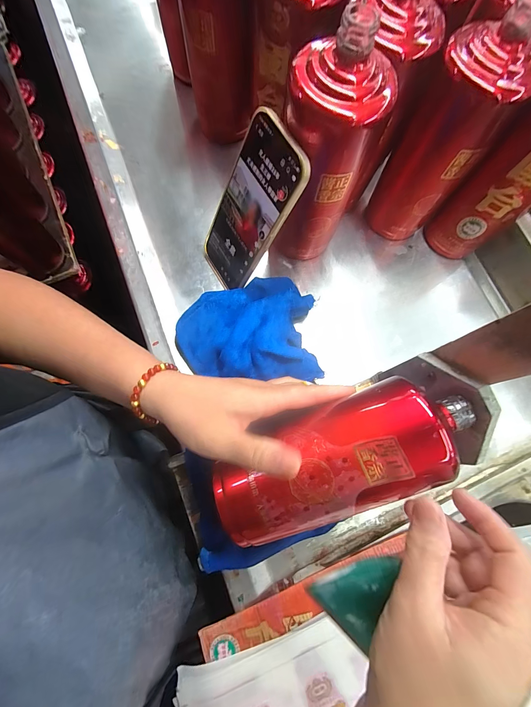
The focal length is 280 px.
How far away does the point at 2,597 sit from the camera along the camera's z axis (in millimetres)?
129

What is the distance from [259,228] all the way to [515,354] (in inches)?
9.07

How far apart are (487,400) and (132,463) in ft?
0.942

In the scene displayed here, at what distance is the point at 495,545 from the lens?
0.507ft

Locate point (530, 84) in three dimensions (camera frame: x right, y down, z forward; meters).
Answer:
(0.204, -0.205, 0.236)

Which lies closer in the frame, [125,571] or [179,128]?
[125,571]

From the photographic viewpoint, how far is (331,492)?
0.185 meters

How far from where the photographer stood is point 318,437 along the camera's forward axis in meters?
0.198

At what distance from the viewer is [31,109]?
66.4cm

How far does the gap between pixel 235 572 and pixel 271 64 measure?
0.486 meters

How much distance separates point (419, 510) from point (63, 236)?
2.192ft

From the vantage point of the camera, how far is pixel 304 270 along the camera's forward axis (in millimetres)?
372

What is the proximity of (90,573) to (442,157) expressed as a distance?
0.442m

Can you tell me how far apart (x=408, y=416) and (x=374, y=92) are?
232 millimetres

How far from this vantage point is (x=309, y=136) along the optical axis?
0.784ft

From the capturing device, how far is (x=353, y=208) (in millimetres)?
401

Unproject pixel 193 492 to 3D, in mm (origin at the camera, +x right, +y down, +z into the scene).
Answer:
(-71, 138, 271)

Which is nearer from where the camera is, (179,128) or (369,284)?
(369,284)

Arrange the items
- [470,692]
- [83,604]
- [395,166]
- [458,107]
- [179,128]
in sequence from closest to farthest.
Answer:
1. [470,692]
2. [83,604]
3. [458,107]
4. [395,166]
5. [179,128]

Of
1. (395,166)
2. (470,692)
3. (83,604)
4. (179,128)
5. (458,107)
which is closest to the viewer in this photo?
(470,692)

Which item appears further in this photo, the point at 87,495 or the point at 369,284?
the point at 369,284

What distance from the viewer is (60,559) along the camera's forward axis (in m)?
0.155

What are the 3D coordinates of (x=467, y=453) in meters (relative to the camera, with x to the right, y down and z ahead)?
(0.161, 0.081, 0.223)
